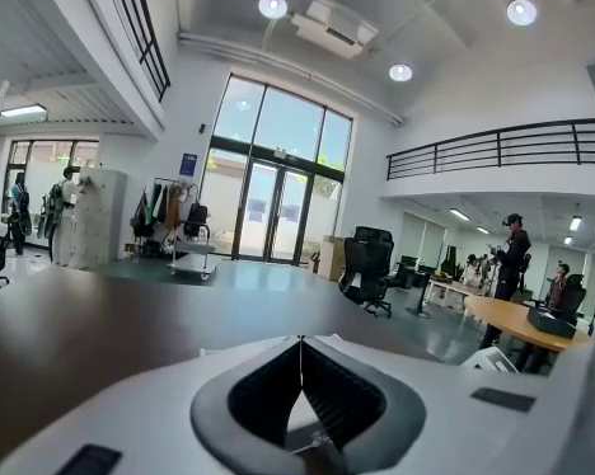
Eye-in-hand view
<question>The spot at pixel column 163, row 254 is how far from the camera? Roughly is fine. Spell it out.</question>
<answer>eleven feet</answer>
<question>Could you tell me how far apart the spot at pixel column 134, row 216 and the spot at pixel column 220, row 146 really are? Roughly is fine. Spell it out.</question>
<answer>eight feet</answer>
<question>How much extra depth does the spot at pixel column 296, row 200 have over the spot at pixel column 150, row 351? Roughly is fine. Spell it out.</question>
<answer>fifteen feet</answer>
<question>Along the viewing direction, how far away is the spot at pixel column 220, row 146? Roughly is fine. Spell it out.</question>
<answer>thirteen feet</answer>
<question>The spot at pixel column 296, row 200 is how far from the spot at pixel column 388, row 320? Roughly is fine. Spell it out.</question>
<answer>twelve feet</answer>
<question>What is the distance between the camera and the spot at pixel column 134, row 216? Roughly is fine. Spell it out.</question>
<answer>ten feet</answer>
<question>how about the spot at pixel column 262, row 236, is it farther than 20 feet from the camera
Write 1 for yes and 0 for no.</question>
<answer>0</answer>
